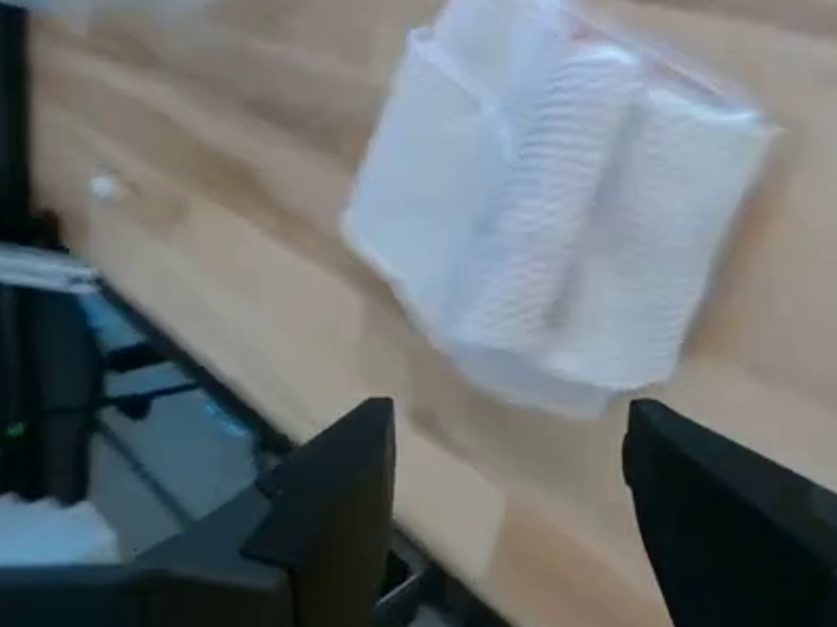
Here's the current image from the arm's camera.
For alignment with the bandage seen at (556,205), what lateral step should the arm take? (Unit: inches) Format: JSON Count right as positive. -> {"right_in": 0.6}
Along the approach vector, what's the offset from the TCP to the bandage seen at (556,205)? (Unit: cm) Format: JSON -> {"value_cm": 6.7}
